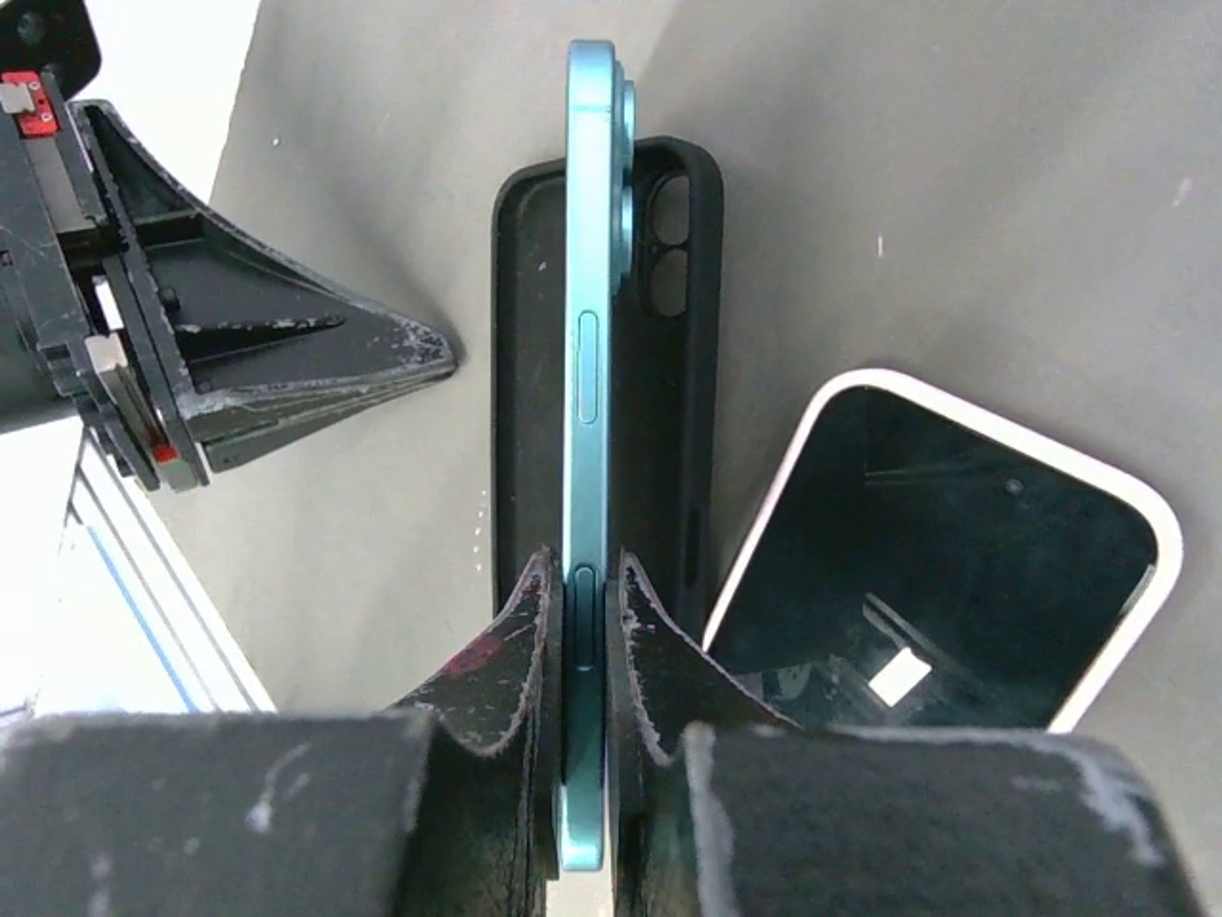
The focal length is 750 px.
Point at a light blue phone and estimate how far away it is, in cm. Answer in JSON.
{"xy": [600, 94], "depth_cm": 11.0}
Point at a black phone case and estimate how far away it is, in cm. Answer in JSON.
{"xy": [663, 352], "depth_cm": 19.1}
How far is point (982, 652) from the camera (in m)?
0.150
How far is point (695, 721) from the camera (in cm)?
7.3
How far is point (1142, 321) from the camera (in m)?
0.137
